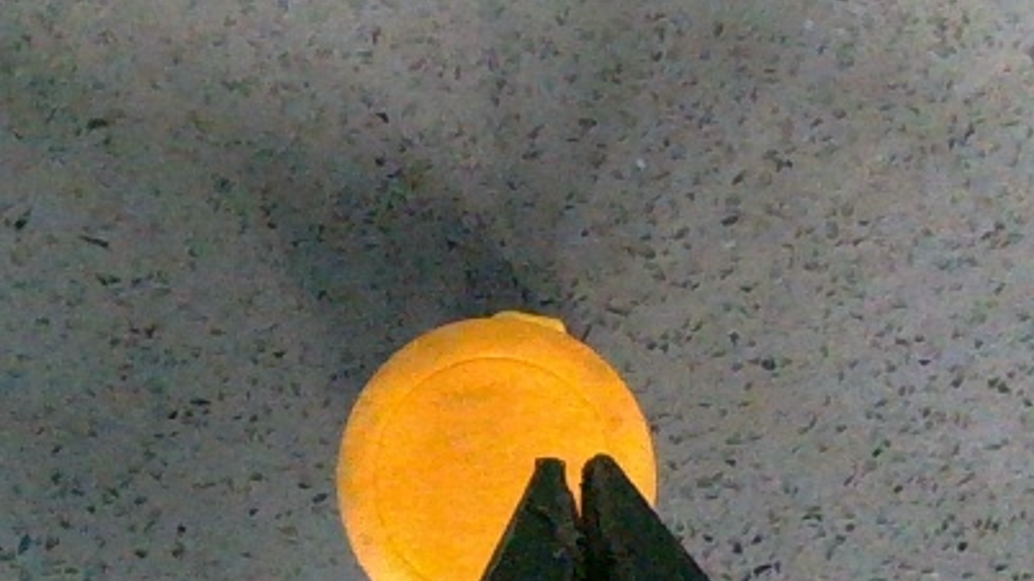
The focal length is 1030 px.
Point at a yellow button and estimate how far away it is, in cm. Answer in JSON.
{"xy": [479, 399], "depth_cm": 11.7}
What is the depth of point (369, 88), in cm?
20.0
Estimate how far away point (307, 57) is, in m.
0.201
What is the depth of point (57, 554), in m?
0.185
